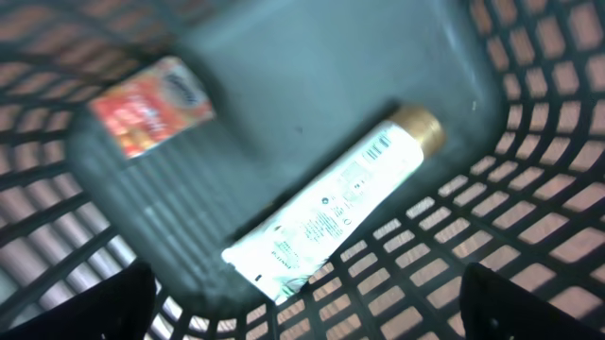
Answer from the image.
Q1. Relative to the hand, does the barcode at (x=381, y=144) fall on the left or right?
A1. Right

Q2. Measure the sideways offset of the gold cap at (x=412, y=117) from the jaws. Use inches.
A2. Right: 3.6 in

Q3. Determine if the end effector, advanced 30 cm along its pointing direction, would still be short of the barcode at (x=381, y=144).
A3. No

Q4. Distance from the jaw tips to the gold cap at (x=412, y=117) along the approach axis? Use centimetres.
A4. 17.9 cm

